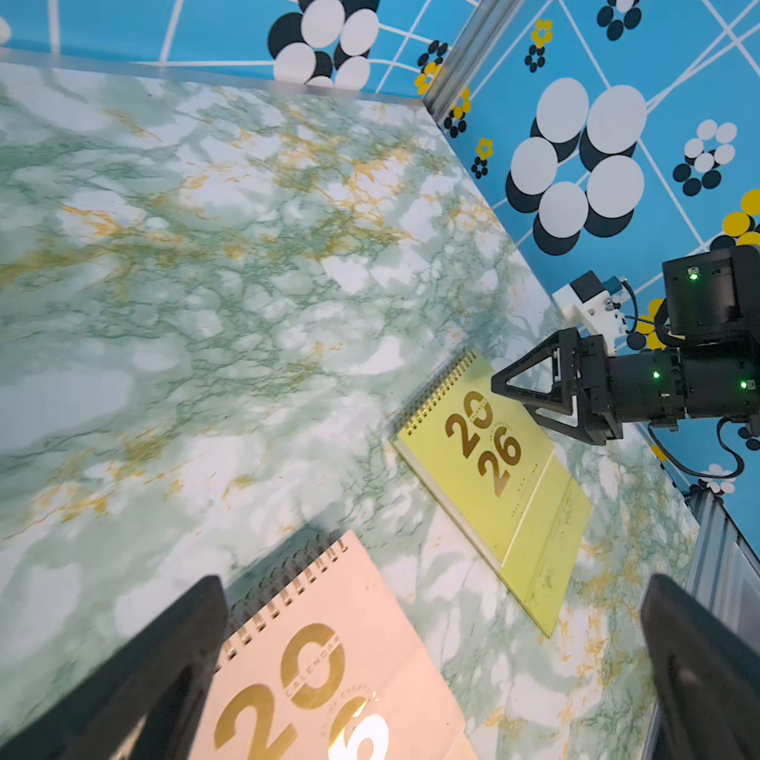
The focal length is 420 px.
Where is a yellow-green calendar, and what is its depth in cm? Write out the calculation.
Position in the image: (471, 441)
Edges: (429, 389), (573, 568)
Size in the image = √((573 - 429)² + (568 - 389)²) = 230 px
Physical size ≈ 21.6 cm
Distance = focal length · physical size / size in the image = 420 · 21.6 / 230 = 39.4 cm
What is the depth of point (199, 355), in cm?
30.1
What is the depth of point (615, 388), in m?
0.360
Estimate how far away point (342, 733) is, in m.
0.229
